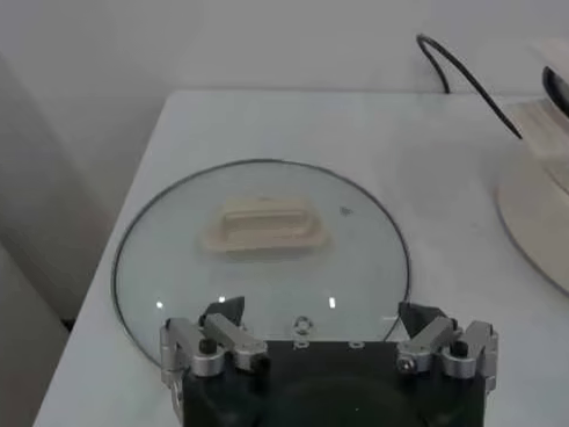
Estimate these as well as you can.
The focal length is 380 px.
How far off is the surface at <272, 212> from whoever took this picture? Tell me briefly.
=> It's roughly 32.9 cm from the lens.
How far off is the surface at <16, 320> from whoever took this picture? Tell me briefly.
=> It's roughly 67.3 cm from the lens.
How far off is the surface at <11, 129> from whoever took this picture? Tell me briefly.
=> It's roughly 64.2 cm from the lens.
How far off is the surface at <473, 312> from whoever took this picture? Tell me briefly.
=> It's roughly 33.1 cm from the lens.
